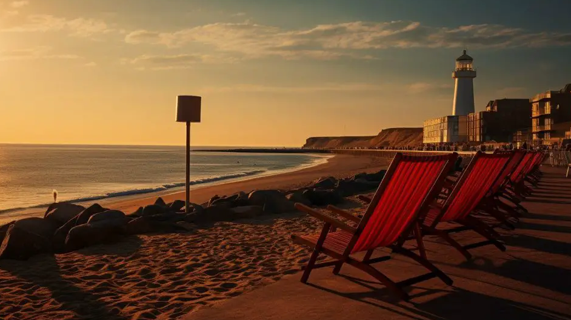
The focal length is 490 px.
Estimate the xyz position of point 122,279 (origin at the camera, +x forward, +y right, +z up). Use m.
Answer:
(4.55, -1.52, -1.11)

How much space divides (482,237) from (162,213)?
5184mm

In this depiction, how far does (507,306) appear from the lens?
10.9ft

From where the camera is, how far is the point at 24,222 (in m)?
6.78

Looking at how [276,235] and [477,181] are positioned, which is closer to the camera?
[477,181]

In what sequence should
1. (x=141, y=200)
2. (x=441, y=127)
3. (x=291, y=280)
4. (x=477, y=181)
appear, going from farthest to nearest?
1. (x=441, y=127)
2. (x=141, y=200)
3. (x=477, y=181)
4. (x=291, y=280)

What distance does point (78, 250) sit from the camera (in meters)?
5.96

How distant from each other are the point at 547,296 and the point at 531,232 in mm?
2775

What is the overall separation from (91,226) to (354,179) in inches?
412

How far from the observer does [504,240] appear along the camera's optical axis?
5570mm

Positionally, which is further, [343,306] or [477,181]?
[477,181]

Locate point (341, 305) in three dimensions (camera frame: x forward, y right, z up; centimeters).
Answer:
(340, 39, -100)

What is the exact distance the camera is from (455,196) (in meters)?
4.54

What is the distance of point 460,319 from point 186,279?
2414 mm

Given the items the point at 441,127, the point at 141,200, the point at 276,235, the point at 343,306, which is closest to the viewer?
the point at 343,306

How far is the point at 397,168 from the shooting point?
3.32 metres

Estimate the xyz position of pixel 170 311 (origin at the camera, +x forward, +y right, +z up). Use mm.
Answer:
(3504, -821, -1085)

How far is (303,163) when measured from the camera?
5332cm

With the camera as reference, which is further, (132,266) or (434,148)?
(434,148)

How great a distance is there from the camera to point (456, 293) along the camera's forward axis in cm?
365

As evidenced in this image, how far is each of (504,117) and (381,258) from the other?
73174 millimetres

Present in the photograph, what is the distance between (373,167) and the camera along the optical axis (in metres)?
37.9

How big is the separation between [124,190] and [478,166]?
667 inches
